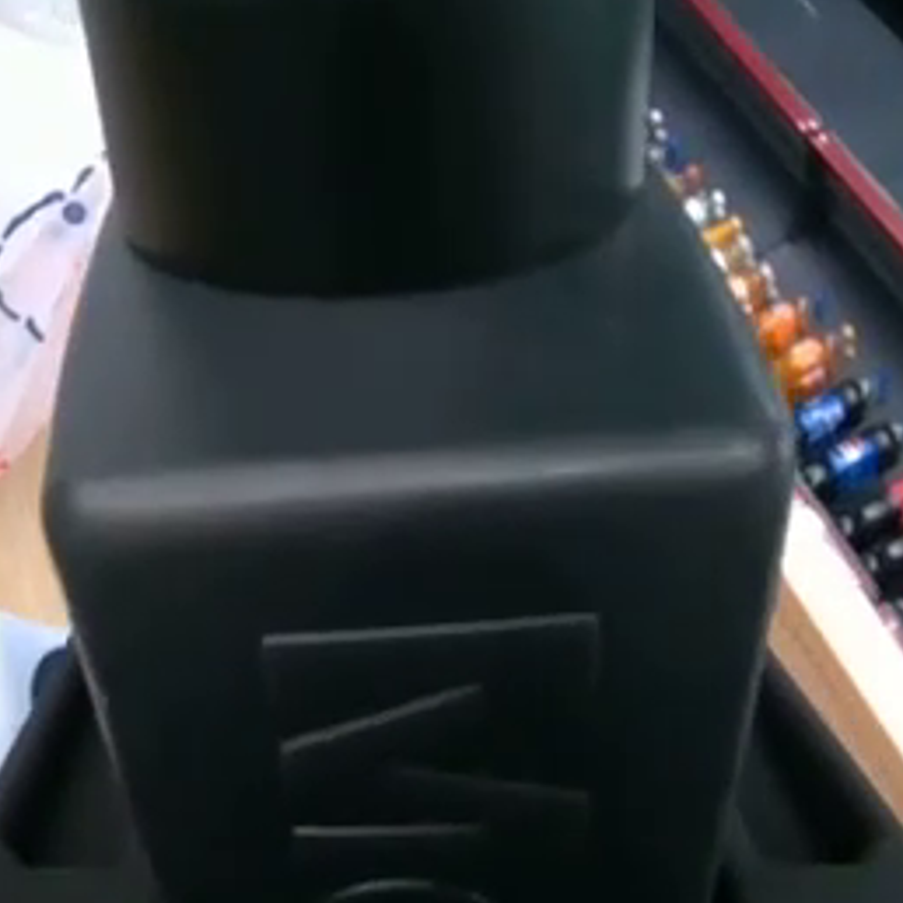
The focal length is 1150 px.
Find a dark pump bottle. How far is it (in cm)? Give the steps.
Pixel: (425, 467)
Edges: (47, 511), (785, 511)
Apparent span = 785 − 47 = 738 px
True span ≈ 3.5 cm
Depth = focal length × true span / apparent span = 1150 × 3.5 / 738 = 5.5 cm
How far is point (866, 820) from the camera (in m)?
0.083
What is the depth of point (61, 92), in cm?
23.8
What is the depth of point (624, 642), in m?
0.055
